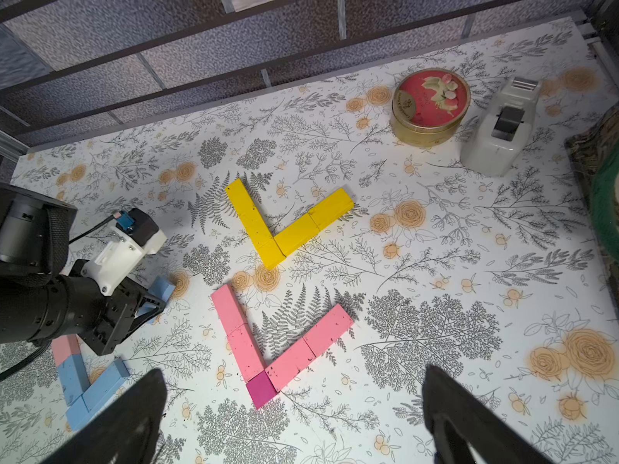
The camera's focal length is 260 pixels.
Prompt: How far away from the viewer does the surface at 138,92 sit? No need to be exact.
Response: 52cm.

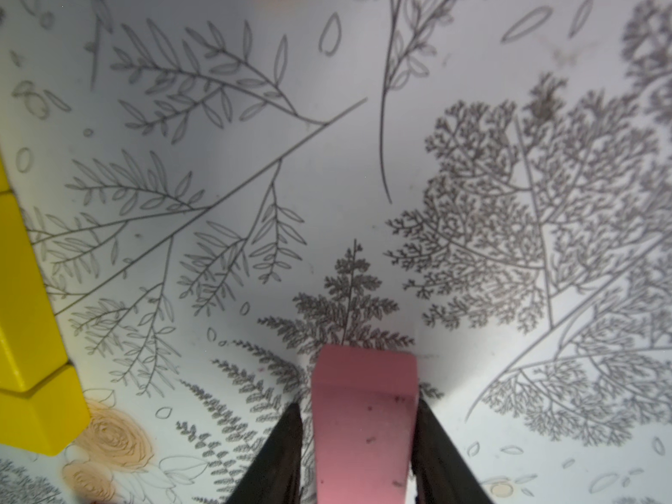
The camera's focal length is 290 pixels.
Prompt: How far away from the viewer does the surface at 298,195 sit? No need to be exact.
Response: 8cm.

